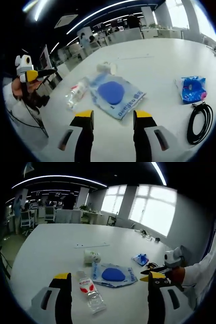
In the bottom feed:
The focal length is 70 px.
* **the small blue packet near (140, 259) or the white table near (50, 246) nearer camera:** the white table
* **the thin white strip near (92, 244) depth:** 52 cm
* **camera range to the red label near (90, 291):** 17 cm
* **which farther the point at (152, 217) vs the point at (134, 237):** the point at (152, 217)
